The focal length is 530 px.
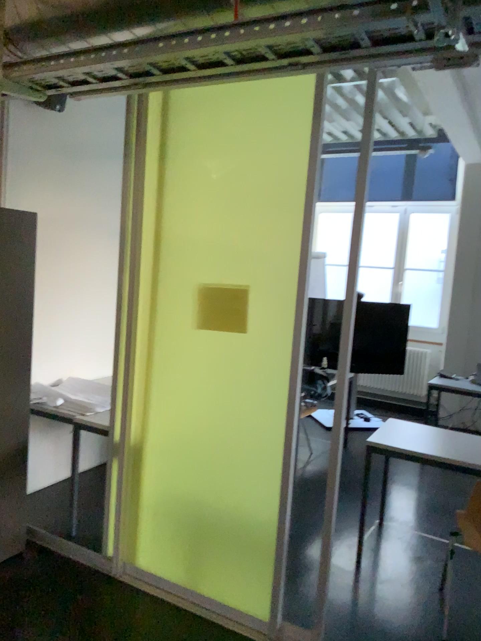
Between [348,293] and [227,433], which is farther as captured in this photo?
[227,433]

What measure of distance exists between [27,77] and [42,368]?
215 cm

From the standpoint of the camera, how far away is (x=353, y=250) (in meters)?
2.19

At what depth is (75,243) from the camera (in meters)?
3.93

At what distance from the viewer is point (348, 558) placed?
318 centimetres

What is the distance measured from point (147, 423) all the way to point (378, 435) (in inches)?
55.3

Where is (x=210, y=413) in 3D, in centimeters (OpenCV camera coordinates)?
(-14, 48, 255)

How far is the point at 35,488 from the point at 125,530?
1389 millimetres

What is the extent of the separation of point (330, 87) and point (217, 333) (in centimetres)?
117

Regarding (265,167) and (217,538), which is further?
(217,538)

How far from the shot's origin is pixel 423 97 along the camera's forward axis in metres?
3.89

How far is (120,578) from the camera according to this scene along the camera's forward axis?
9.09 feet

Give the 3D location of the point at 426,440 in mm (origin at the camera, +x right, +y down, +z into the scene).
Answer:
(1112, 760, 3172)

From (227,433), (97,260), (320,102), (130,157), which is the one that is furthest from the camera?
(97,260)

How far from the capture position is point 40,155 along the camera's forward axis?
3.50 metres

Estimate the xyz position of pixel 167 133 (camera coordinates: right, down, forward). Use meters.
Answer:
(-0.35, -0.89, 2.61)

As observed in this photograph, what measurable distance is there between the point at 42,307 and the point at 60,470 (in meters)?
1.25

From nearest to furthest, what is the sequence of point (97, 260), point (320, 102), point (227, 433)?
point (320, 102), point (227, 433), point (97, 260)

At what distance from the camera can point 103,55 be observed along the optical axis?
1.86 m

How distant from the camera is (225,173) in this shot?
8.08 ft

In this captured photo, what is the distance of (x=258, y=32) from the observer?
61.5 inches

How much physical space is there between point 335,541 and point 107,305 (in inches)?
97.2
